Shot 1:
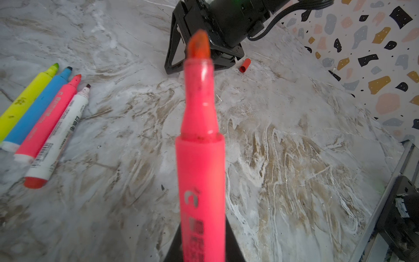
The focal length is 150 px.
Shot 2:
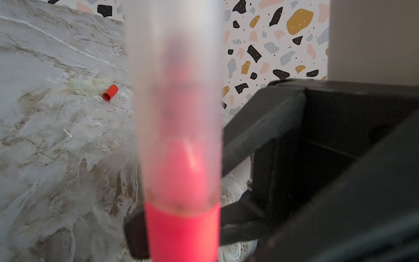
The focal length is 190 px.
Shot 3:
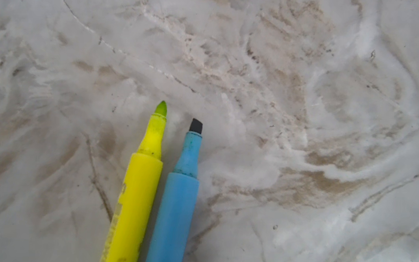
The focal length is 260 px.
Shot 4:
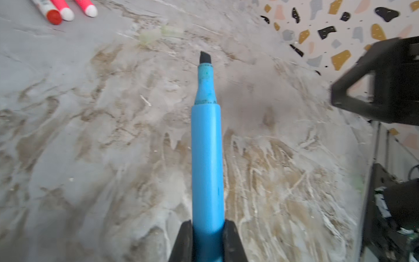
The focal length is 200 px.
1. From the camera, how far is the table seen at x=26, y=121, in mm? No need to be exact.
Roughly 176 millimeters from the viewpoint.
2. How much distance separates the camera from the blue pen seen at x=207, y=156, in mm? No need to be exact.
The depth is 91 millimeters.
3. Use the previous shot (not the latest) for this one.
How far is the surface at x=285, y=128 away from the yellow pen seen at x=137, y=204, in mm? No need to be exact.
About 80 millimeters, straight-line.
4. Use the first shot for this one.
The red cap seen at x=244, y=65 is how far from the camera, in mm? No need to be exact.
Maybe 343 millimeters.
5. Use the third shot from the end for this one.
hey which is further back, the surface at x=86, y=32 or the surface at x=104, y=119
It would be the surface at x=86, y=32.
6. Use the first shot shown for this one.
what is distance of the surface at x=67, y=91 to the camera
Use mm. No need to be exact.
The surface at x=67, y=91 sits about 187 millimeters away.
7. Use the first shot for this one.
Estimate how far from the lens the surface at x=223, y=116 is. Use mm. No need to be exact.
Around 266 millimeters.
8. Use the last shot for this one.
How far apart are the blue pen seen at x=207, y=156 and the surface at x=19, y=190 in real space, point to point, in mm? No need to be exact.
157 millimeters or so.
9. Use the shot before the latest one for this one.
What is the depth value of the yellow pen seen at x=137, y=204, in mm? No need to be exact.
109 millimeters from the camera.
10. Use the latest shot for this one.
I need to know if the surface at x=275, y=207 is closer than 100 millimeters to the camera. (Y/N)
N
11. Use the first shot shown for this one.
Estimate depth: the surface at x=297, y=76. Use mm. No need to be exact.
Depth: 425 millimeters.
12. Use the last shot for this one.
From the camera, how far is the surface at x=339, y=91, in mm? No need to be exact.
Approximately 144 millimeters.
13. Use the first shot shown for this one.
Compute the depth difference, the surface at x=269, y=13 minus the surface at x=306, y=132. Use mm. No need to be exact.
Looks like -157 millimeters.
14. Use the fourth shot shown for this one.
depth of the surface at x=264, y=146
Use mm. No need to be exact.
About 294 millimeters.
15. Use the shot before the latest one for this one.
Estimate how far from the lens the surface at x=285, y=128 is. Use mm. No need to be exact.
139 millimeters from the camera.
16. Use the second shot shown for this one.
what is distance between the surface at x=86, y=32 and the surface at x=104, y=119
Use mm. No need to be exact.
About 307 millimeters, straight-line.
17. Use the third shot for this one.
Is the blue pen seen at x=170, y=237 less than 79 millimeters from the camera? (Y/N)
N
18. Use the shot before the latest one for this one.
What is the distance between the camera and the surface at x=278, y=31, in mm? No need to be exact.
About 153 millimeters from the camera.
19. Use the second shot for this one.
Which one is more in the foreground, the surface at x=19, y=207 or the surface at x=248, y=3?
Closer: the surface at x=19, y=207
